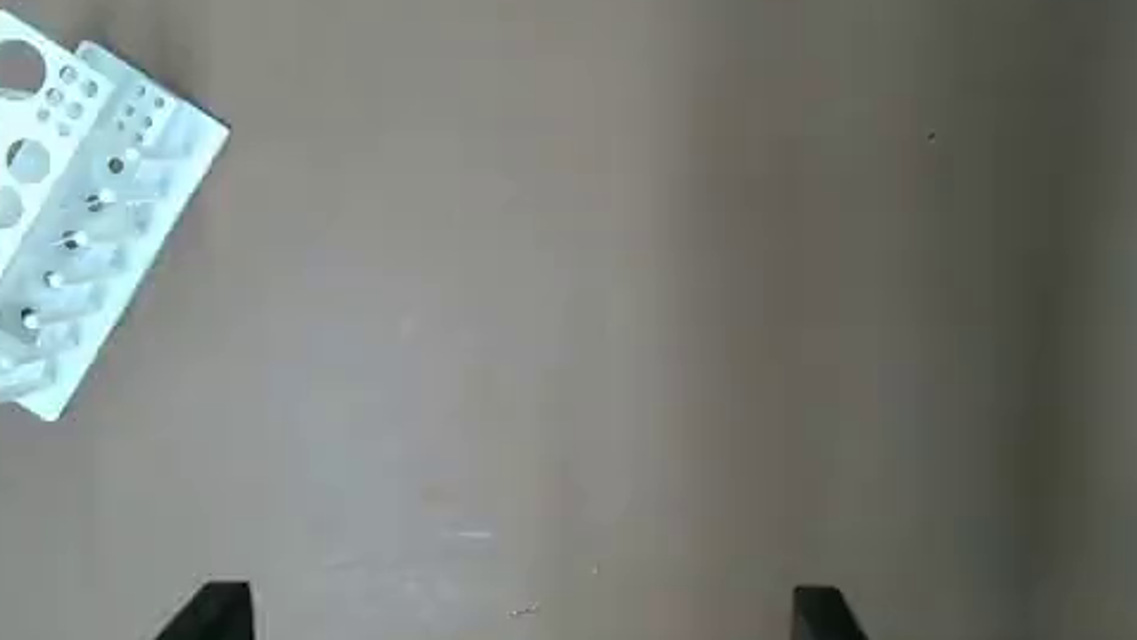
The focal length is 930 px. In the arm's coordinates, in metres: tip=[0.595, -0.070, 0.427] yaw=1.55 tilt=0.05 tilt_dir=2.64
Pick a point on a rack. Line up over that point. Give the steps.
Rack: pixel (15, 253)
Spot straight below the gripper: (560, 326)
Gap right in the picture ≈ -0.283 m
Gap up in the picture ≈ 0.049 m
Picture right, in the arm's axes = (cos(yaw), sin(yaw)) = (cos(1.55), sin(1.55)) = (0.021, 1.000)
Picture up, in the arm's axes = (-sin(yaw), cos(yaw)) = (-1.000, 0.021)
Move = gap right × picture right + gap up × picture up = -0.283 × (0.021, 1.000) + 0.049 × (-1.000, 0.021) = (-0.055, -0.282) m
Goal = tip + move = (0.595, -0.070) + (-0.055, -0.282) = (0.540, -0.352) m
Distance to move = √((-0.055)² + (-0.282)²) = 0.287 m
Lined up before the move (within 0.02 m)? 0.287 ≥ 0.02, so no
